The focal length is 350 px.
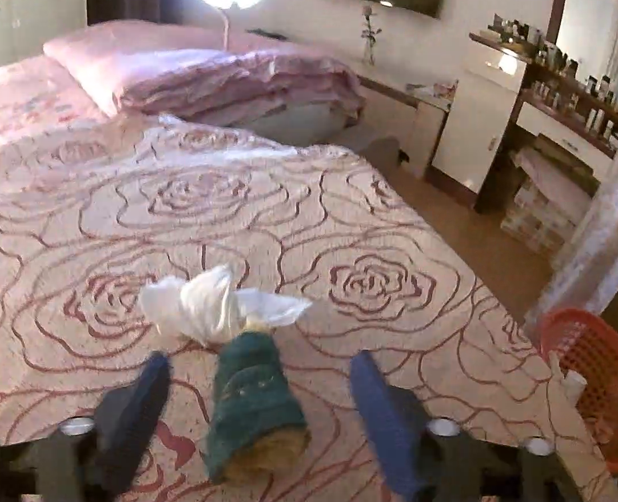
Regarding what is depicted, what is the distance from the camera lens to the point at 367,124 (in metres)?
1.29

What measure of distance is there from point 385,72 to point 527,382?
2.06m

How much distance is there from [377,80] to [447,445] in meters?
1.89

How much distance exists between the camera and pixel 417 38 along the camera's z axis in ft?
5.76

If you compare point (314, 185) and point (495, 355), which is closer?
point (495, 355)

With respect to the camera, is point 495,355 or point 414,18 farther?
point 414,18

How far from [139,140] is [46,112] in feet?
2.19

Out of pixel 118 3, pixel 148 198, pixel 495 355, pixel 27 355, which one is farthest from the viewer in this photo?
pixel 118 3

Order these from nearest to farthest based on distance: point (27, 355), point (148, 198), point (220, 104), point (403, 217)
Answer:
point (27, 355)
point (148, 198)
point (403, 217)
point (220, 104)

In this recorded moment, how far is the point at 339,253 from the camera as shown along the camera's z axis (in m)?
0.24

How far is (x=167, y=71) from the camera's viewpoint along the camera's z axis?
2.239 feet

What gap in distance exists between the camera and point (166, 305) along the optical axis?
0.524 ft

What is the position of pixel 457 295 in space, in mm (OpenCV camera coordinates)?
(106, 30, 235)

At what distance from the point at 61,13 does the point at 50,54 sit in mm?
1778

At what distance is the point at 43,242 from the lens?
7.55 inches

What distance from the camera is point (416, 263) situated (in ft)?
0.83

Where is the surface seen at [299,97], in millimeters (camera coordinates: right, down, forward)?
(-18, -454, 977)

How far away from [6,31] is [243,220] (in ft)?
12.20

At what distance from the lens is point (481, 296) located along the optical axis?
239 millimetres

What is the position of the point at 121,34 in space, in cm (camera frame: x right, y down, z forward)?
(-74.8, -94.4, 113.2)

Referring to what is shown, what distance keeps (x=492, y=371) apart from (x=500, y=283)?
122.8cm

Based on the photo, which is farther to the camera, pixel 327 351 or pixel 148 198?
pixel 148 198

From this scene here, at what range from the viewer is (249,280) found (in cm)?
20.7
